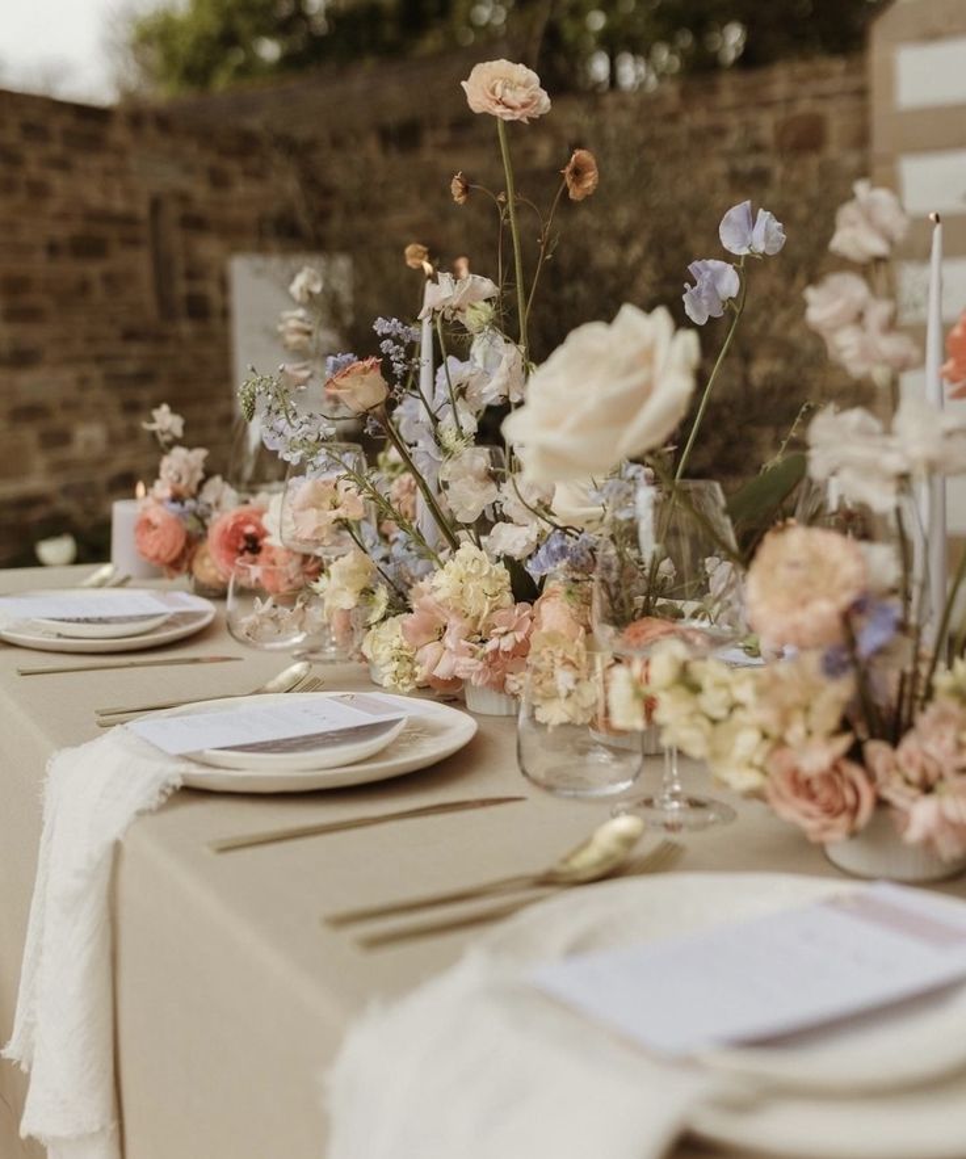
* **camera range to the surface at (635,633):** 52.6 in
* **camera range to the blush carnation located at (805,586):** 44.9 in
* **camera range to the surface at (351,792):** 54.7 in
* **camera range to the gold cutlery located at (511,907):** 46.0 in
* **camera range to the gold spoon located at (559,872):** 47.2 in
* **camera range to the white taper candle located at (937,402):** 58.4 in
